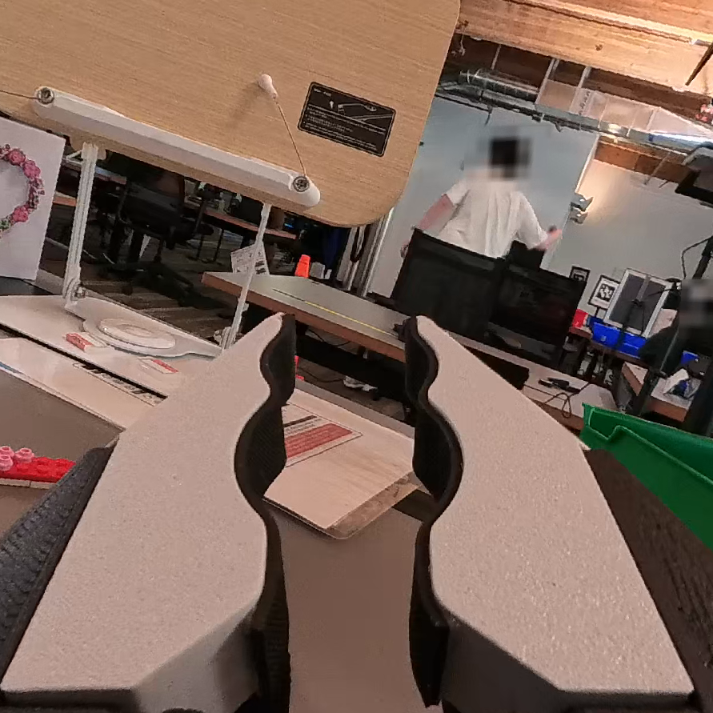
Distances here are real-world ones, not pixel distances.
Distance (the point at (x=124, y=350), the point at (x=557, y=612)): 47 cm
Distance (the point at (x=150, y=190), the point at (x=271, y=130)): 419 cm
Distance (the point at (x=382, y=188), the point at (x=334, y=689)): 38 cm
